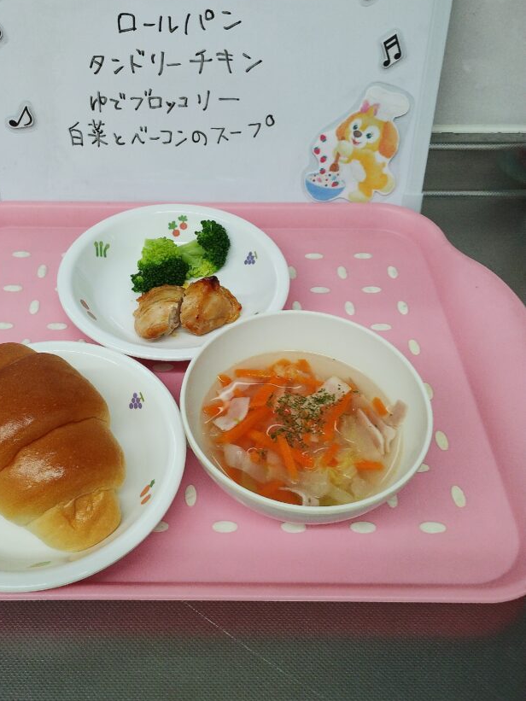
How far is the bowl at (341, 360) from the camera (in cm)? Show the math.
Edge pixels: (180, 414), (432, 414)
Actual span ≈ 15.7 cm
Apparent span = 432 − 180 = 252 px
Focal length ≈ 710 px
Depth = focal length × actual span ÷ apparent span = 710 × 15.7 ÷ 252 = 44.2 cm
